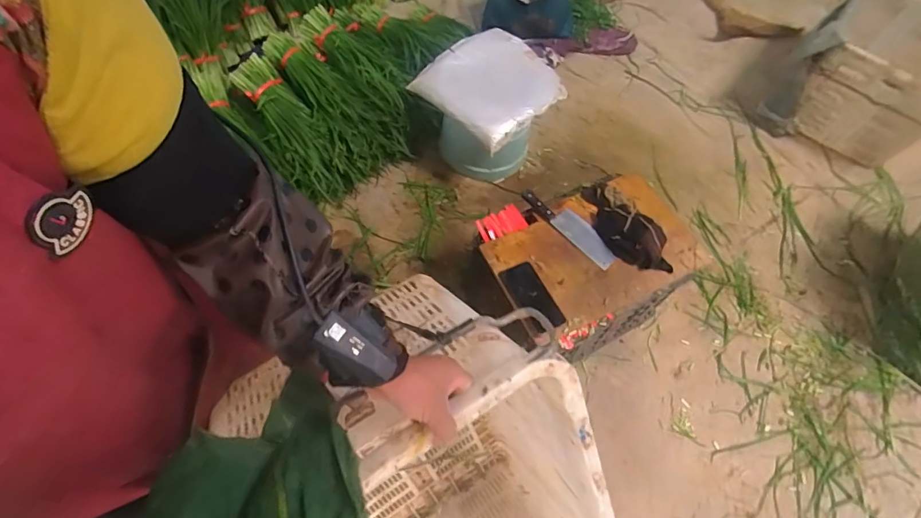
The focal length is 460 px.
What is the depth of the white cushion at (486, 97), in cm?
127.2
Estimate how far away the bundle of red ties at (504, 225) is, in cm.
109.8
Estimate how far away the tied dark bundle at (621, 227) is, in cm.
106.8
